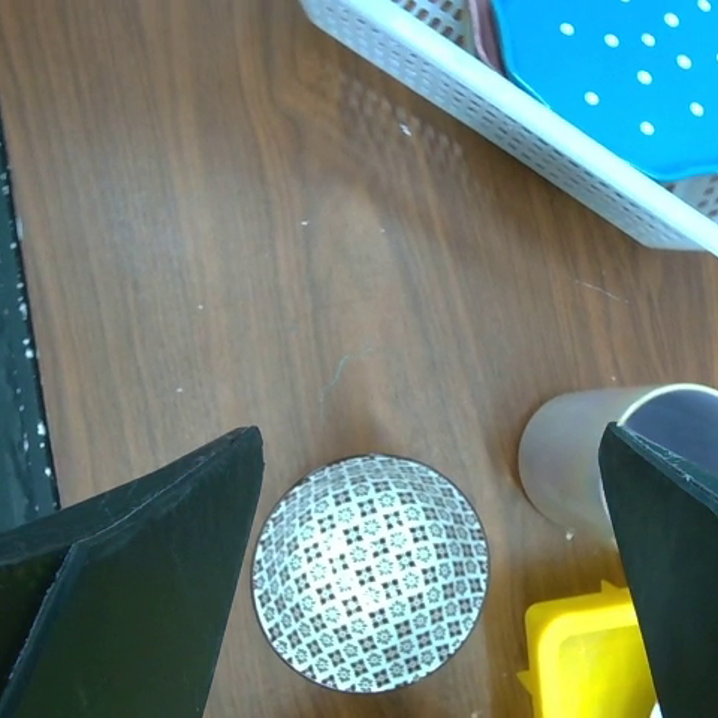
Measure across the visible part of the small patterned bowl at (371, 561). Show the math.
Actual span ≈ 11.5 cm
Edges: (255, 551), (483, 597)
Apparent span = √((483 − 255)² + (597 − 551)²) = 233 px
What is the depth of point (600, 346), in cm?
38.4
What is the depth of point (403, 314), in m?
0.36
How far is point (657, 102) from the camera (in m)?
0.34
